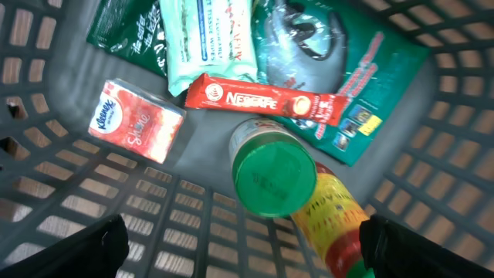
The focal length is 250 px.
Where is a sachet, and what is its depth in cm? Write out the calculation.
Location: (262, 101)
Opposite edges: (189, 89), (344, 109)
Apparent span = √((344 - 189)² + (109 - 89)²) = 156 px
True span ≈ 15.4 cm
Distance = focal length · true span / apparent span = 250 · 15.4 / 156 = 24.7 cm
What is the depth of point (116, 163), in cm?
22.7
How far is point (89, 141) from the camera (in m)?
0.234
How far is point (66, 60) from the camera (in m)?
0.223
